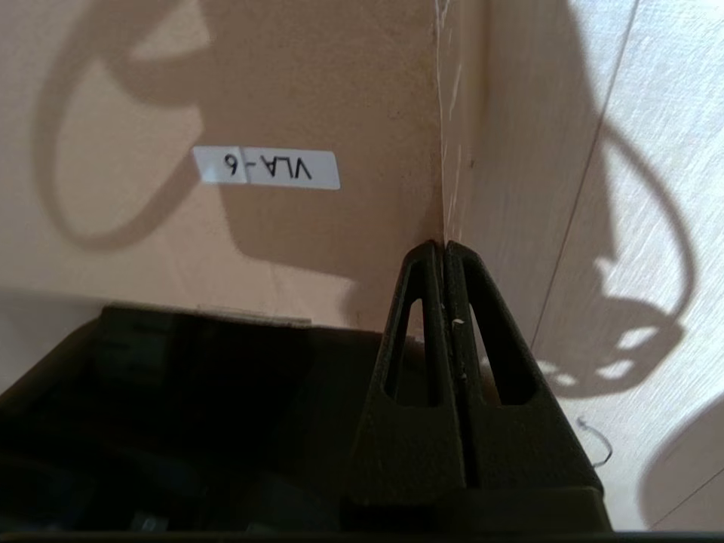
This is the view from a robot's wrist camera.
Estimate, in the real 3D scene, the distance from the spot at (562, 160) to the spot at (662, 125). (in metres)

0.049m

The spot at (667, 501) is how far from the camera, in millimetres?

464mm

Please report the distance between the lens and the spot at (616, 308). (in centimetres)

31.5cm

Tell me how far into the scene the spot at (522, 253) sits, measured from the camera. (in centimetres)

30.6cm

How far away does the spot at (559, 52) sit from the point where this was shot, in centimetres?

21.8cm

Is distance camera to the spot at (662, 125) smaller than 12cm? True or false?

false

